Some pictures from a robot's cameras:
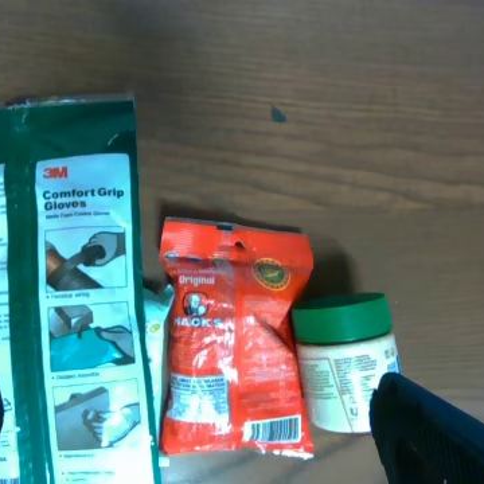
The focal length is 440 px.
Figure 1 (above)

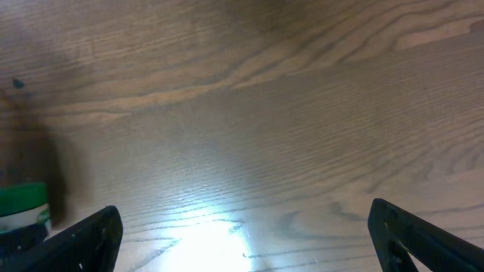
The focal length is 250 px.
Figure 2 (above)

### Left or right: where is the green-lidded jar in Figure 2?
left

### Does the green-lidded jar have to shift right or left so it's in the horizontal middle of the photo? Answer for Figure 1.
left

